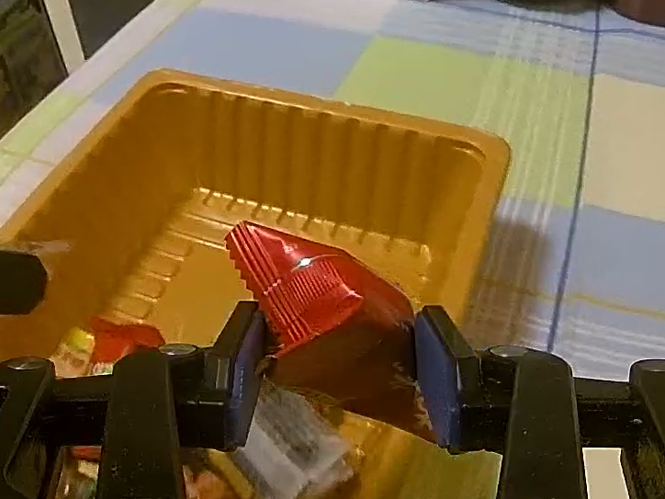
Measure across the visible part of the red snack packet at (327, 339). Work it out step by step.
True size ≈ 2.8 cm
Edge pixels: (309, 391), (356, 260)
Apparent size = √((356 - 309)² + (391 - 260)²) = 139 px
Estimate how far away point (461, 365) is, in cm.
10.0
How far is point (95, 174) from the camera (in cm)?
34.3
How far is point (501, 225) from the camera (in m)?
0.383
